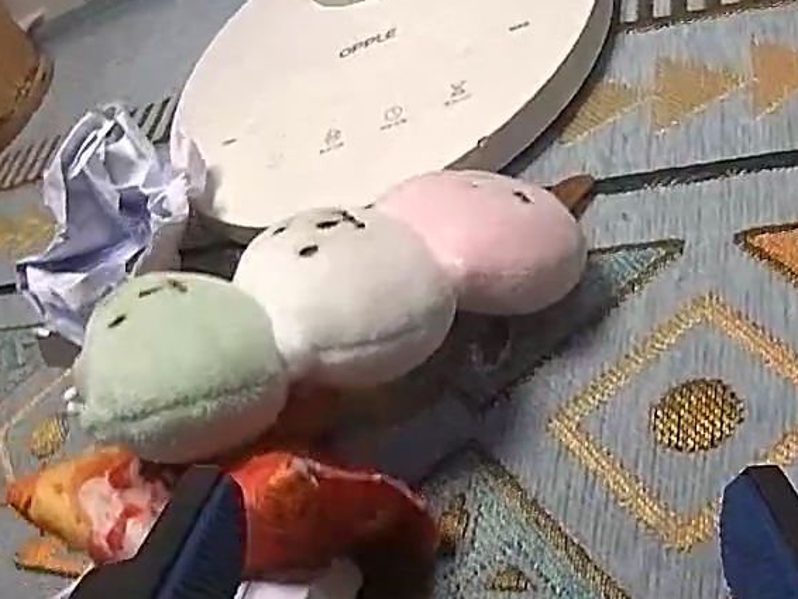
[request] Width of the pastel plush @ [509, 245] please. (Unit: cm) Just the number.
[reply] 3.7
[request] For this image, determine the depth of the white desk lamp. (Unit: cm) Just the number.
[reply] 26.3
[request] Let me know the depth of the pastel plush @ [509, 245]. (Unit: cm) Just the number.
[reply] 17.7
